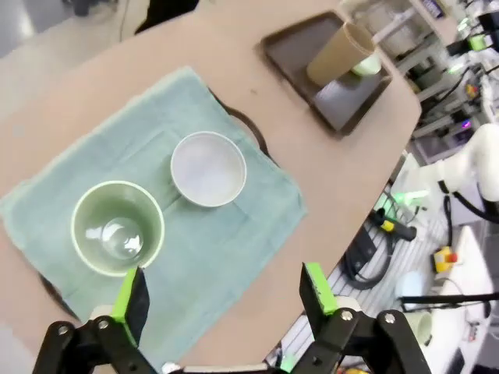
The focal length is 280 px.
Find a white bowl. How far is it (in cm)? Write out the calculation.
Position in the image: (208, 165)
Edges: (171, 169), (245, 169)
Span in the image = 245 - 171 = 74 px
Actual span ≈ 11.2 cm
Distance from the camera = focal length · actual span / span in the image = 280 · 11.2 / 74 = 42.4 cm
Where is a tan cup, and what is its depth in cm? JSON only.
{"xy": [351, 44], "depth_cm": 46.6}
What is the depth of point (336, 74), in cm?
56.2
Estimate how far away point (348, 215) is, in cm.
56.4
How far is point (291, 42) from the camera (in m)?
0.62
